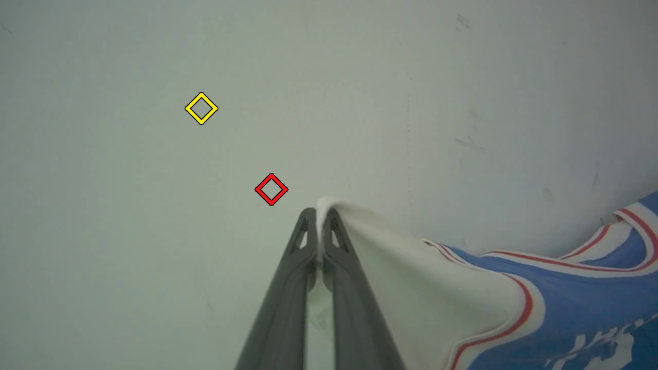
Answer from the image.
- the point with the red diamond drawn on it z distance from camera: 20 cm
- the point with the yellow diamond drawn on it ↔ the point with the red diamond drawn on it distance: 8 cm
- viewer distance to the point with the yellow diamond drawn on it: 19 cm
